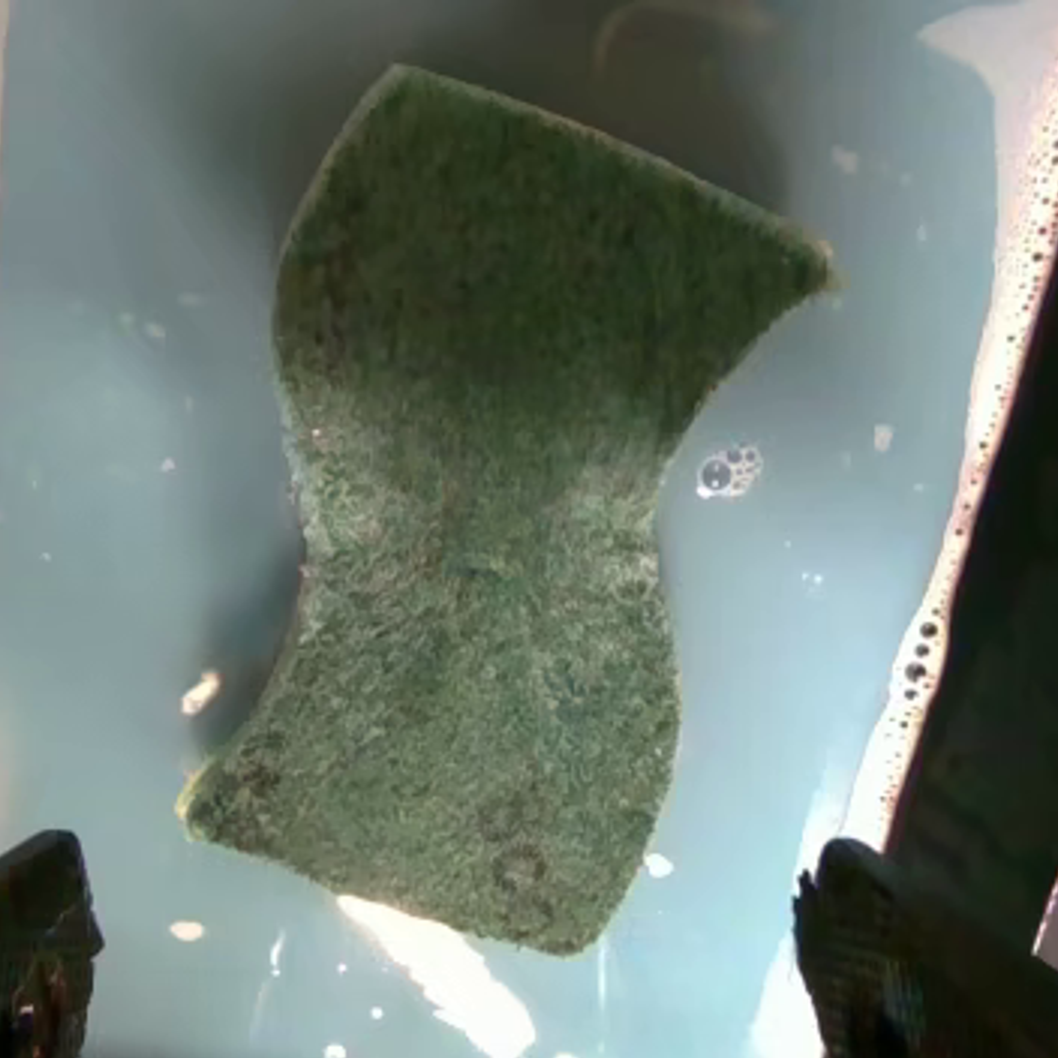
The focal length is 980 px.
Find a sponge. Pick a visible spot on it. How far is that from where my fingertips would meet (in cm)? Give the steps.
Where the fingertips would meet: at (438, 888), depth ≈ 9.5 cm
Sponge: at (533, 287), depth ≈ 12.7 cm
Forward = object depth - fingertip depth = 12.7 - 9.5 = 3.2 cm
Right of the fingertips ≈ 1.2 cm
Down from the fingertips ≈ -6.7 cm
Total distance = √(forward² + right² + down²) = √(3.2² + 1.2² + (-6.7)²) = 7.5 cm
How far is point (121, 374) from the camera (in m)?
0.153
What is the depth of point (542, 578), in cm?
13.9
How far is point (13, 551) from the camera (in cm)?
15.8
